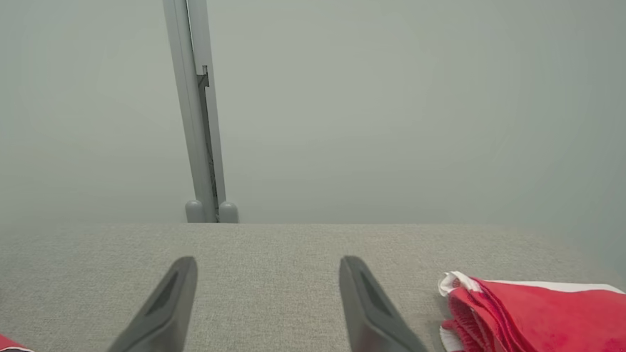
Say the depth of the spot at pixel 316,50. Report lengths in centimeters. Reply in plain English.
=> Its depth is about 62.9 cm.
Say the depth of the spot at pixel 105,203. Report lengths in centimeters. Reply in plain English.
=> Its depth is about 72.9 cm.
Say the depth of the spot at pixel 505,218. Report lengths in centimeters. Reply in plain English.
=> Its depth is about 76.6 cm.
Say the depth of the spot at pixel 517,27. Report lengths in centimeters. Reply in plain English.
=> Its depth is about 62.7 cm.
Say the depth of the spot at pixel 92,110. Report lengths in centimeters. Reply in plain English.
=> Its depth is about 65.1 cm.
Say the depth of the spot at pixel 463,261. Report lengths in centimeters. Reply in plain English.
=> Its depth is about 36.4 cm.
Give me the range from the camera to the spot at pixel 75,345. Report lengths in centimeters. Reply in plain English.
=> It's 22.3 cm away.
